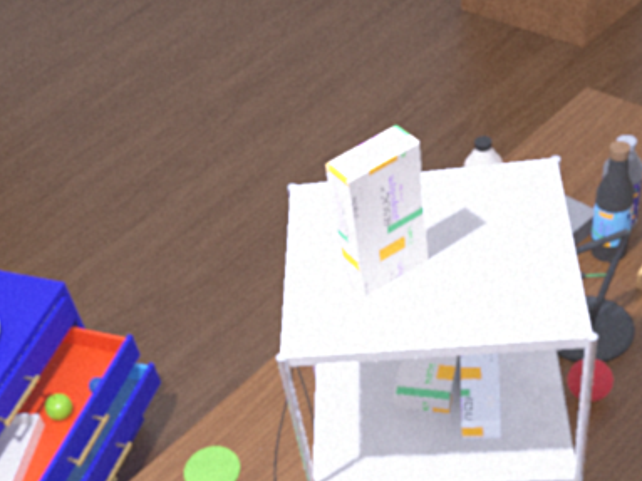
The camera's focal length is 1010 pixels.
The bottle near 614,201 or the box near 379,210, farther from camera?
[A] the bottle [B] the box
A
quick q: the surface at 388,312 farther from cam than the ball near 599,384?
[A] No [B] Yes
A
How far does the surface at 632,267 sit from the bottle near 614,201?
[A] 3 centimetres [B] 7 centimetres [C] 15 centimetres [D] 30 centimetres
C
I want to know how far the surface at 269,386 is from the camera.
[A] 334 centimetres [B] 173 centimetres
B
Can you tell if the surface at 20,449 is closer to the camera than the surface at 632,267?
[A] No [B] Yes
A
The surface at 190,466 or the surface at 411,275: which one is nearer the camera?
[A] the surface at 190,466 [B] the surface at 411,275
B
